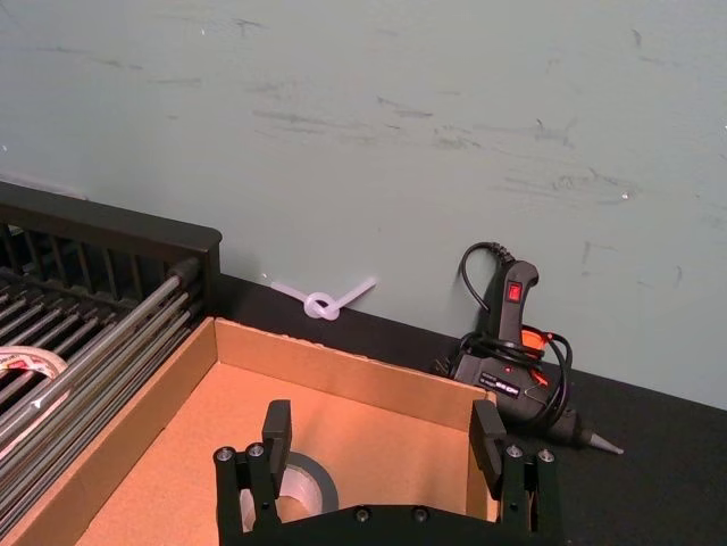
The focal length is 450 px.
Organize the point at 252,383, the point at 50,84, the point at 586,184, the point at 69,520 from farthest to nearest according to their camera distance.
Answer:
the point at 50,84
the point at 252,383
the point at 586,184
the point at 69,520

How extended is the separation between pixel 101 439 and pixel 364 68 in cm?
26.9

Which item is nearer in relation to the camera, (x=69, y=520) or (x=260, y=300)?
(x=69, y=520)

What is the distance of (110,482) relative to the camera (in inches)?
9.34

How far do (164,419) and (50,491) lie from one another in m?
0.080

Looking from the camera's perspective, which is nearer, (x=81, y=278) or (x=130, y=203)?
(x=81, y=278)

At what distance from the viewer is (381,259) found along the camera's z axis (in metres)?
0.371

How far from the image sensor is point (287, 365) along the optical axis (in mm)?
317

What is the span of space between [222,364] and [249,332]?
4.1cm

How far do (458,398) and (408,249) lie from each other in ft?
0.406

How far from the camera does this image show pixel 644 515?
0.265 metres

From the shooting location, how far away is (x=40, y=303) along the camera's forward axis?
349 millimetres

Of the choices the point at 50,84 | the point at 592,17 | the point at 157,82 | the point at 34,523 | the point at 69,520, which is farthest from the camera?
the point at 50,84

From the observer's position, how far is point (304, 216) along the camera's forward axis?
372 millimetres

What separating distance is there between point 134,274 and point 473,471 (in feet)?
0.871

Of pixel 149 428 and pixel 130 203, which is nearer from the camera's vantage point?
pixel 149 428

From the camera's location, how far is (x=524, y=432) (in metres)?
0.306

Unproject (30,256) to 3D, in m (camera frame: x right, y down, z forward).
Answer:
(-0.278, -0.019, 0.367)

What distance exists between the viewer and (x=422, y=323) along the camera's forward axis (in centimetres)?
39.2

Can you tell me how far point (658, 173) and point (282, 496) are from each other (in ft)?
0.974

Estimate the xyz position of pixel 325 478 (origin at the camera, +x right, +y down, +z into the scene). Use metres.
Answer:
(-0.022, 0.107, 0.241)

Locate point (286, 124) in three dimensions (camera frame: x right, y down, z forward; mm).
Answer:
(-60, -117, 336)

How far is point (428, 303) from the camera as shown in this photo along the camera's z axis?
0.378 meters
